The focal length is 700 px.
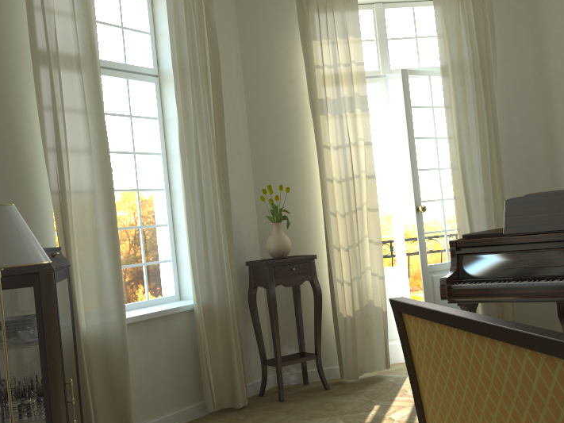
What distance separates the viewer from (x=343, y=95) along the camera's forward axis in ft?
20.2

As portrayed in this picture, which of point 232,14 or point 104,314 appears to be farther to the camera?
point 232,14

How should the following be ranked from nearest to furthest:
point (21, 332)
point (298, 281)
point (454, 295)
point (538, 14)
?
point (21, 332) < point (454, 295) < point (298, 281) < point (538, 14)

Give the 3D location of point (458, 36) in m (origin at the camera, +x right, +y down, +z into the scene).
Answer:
(1.56, -1.56, 6.35)

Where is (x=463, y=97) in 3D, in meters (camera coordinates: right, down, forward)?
(1.61, -1.01, 6.32)

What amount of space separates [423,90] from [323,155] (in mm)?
1245

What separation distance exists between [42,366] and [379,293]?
144 inches

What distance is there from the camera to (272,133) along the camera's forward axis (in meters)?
6.20

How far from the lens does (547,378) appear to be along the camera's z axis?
1560mm

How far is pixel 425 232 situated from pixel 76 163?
133 inches

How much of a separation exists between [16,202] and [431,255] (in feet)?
12.5

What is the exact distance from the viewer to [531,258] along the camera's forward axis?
16.0 feet

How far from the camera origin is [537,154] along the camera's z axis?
21.8 feet

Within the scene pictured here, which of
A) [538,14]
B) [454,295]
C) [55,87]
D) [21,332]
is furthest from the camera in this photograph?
[538,14]

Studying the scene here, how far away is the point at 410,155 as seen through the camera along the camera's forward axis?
21.0ft

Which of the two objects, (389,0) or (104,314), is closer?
(104,314)

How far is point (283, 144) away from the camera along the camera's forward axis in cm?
621

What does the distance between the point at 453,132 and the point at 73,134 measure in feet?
11.2

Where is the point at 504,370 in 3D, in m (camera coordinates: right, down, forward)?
(0.55, 0.39, 1.75)

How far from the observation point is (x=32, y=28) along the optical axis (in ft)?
13.7

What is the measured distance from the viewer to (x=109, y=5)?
5387 mm

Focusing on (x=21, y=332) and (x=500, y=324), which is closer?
(x=500, y=324)

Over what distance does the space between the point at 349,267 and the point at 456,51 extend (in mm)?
2160
